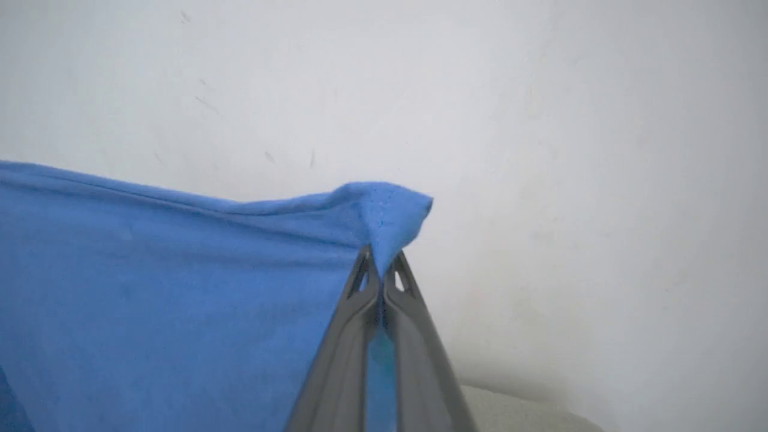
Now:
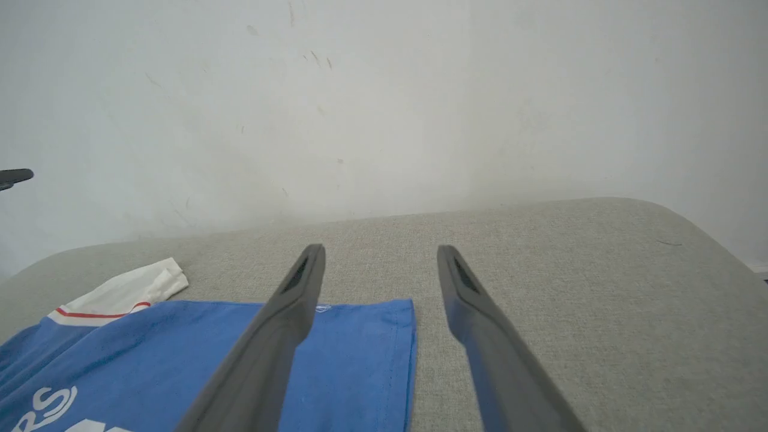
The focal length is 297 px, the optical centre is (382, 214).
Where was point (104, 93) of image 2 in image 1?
[96, 146]
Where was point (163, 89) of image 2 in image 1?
[158, 165]
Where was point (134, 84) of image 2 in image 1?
[129, 150]
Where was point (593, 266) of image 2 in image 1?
out of view
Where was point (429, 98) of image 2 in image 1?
[426, 255]
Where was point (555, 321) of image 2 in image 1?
out of view
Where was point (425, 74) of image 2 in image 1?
[427, 237]
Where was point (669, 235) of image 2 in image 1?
out of view
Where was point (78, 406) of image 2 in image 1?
out of view
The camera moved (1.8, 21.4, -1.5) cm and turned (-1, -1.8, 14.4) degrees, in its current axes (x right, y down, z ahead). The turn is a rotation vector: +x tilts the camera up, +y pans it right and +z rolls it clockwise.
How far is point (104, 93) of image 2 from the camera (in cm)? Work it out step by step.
Match in image 1: (96, 146)
Lens distortion: too large to triangulate
Estimated depth ≈ 50.1 cm
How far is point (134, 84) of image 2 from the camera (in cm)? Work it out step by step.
Match in image 1: (129, 150)
Lens distortion: too large to triangulate
Estimated depth ≈ 48.7 cm
